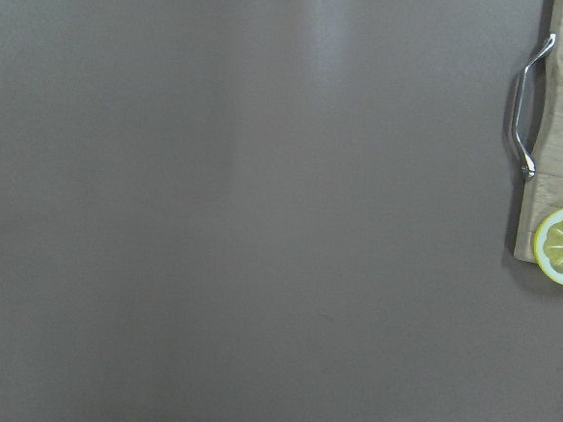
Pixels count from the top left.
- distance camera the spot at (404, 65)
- The camera is 36.2 centimetres from the spot at (404, 65).
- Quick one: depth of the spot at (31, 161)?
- About 35.6 centimetres from the camera.
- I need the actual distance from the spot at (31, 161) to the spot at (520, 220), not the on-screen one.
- Somewhere around 38.4 centimetres.
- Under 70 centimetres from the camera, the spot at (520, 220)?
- Yes.
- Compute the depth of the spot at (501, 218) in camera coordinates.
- 34.8 centimetres or so.
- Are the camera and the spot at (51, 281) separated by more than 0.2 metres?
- Yes.
